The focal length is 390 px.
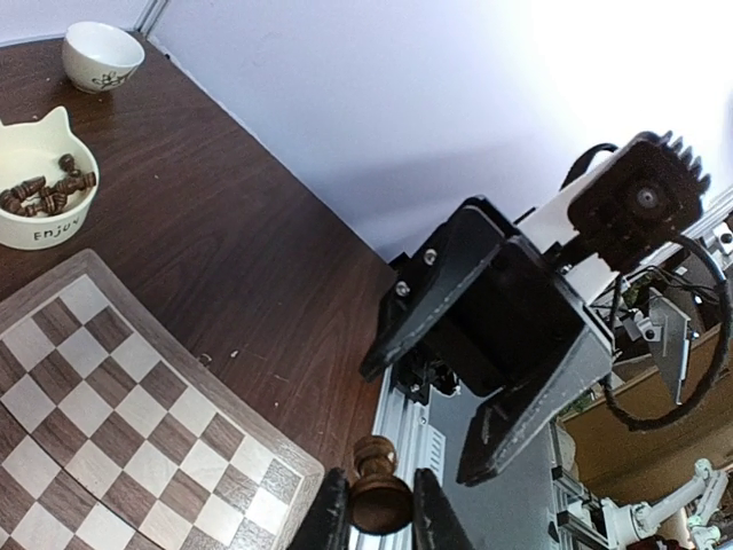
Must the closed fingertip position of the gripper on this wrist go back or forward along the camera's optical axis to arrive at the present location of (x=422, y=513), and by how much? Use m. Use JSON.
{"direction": "back", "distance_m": 0.020}

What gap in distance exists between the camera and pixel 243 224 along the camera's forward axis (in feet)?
1.537

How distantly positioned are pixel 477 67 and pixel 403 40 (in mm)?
126

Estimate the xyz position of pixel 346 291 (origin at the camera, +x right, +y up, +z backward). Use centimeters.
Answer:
(-4.4, -0.8, -55.5)

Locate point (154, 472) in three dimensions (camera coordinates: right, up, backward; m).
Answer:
(-0.153, -0.127, -0.213)

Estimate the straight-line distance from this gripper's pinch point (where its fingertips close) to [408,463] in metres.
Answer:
0.380

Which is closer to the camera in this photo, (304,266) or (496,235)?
(496,235)

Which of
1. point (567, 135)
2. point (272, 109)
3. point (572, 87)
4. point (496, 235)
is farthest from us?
point (272, 109)

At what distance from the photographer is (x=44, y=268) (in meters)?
0.241

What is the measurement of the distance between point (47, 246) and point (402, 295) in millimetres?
309

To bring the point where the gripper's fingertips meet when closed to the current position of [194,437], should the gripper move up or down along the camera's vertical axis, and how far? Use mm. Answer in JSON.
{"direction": "down", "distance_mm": 60}

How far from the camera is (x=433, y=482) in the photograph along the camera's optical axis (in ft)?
0.272

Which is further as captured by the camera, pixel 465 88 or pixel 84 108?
pixel 465 88

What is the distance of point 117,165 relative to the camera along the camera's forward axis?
13.98 inches

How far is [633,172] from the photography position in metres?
0.111

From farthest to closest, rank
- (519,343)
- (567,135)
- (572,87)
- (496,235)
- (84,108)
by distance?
1. (567,135)
2. (572,87)
3. (84,108)
4. (519,343)
5. (496,235)

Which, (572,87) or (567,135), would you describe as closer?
(572,87)

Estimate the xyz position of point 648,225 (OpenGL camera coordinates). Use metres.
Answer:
(0.099, 0.022, -0.116)

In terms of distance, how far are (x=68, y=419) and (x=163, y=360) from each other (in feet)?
0.308

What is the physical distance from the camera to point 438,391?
57.4 cm

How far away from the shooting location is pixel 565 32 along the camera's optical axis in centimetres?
47.9

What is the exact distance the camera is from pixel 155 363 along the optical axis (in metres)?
0.262

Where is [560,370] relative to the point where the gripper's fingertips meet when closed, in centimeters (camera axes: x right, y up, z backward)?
(6.7, 2.2, -3.6)

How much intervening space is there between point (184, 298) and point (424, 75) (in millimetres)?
495

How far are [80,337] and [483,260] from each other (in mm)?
273

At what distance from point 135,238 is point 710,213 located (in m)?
0.931

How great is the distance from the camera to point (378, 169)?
0.663 m
